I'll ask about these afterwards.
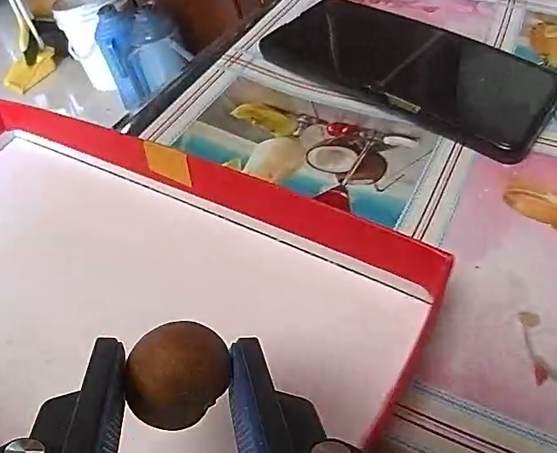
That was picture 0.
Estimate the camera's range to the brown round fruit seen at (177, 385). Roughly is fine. 4 inches
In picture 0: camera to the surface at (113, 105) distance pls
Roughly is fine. 70 inches
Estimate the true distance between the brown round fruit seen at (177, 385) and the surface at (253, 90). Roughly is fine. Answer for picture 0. 8 inches
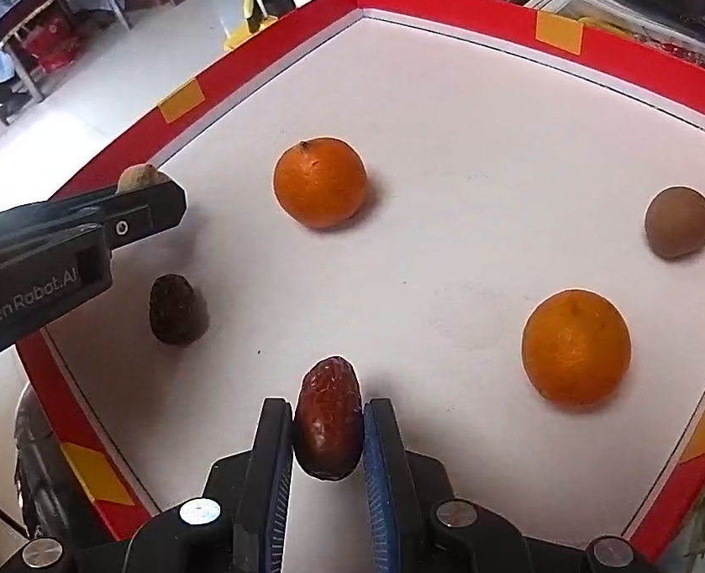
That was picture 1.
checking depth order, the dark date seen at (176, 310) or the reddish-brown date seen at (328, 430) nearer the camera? the reddish-brown date
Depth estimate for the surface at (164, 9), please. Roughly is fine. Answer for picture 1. 122 inches
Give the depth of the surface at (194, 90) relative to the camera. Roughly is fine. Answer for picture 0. 12 inches
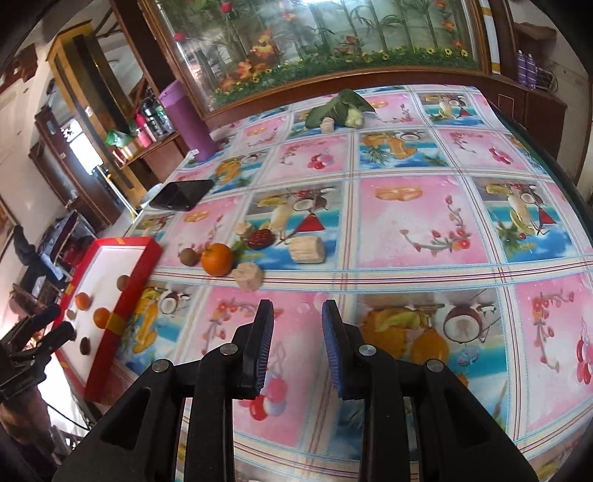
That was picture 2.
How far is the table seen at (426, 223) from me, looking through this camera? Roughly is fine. 8 inches
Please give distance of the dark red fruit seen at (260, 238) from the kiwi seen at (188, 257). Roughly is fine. 4 inches
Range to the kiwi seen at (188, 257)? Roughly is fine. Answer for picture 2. 10 inches
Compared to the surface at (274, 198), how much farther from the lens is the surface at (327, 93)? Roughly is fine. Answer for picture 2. 28 inches
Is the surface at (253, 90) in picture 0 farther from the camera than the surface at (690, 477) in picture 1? yes
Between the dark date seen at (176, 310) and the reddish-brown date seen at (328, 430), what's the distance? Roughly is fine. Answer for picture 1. 3 inches
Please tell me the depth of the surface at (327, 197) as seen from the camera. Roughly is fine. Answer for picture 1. 7 inches
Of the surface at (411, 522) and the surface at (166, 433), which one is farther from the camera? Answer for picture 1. the surface at (166, 433)
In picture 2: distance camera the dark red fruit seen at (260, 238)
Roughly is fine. 9 inches
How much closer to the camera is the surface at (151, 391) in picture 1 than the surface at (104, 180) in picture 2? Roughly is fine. 103 inches
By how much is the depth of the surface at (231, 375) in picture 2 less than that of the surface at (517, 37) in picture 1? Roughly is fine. 6 inches
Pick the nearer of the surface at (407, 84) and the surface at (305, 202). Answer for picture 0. the surface at (305, 202)
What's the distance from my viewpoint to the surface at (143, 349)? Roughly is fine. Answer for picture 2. 8 inches
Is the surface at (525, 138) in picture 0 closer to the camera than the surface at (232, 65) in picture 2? yes
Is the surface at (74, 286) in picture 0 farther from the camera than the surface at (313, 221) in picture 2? no
